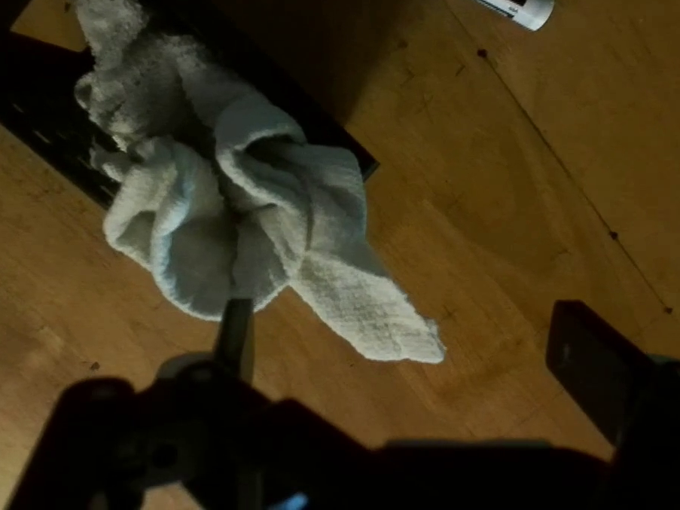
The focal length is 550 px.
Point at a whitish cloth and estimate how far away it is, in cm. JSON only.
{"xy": [238, 215], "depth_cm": 22.1}
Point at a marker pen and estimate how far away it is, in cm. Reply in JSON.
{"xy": [516, 0], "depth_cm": 30.0}
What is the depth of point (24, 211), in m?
0.33
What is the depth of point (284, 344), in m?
0.36
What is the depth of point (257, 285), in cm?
19.1
